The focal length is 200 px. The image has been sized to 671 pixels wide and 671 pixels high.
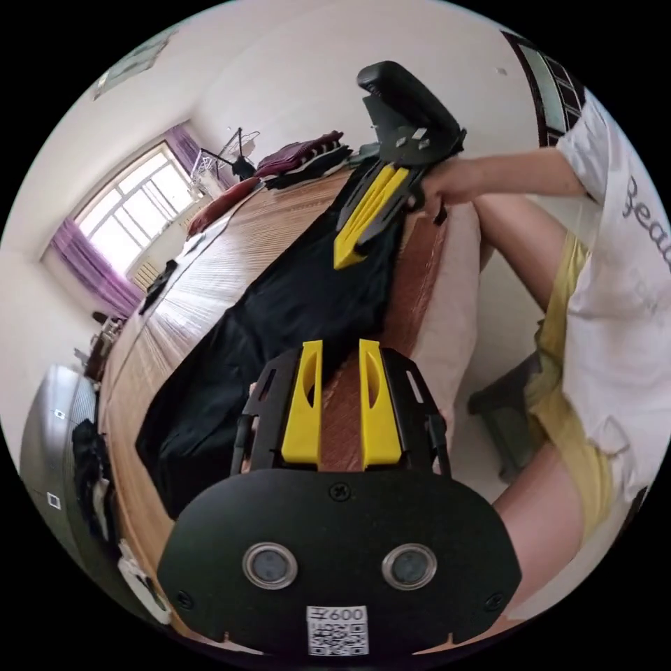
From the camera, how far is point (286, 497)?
0.04m
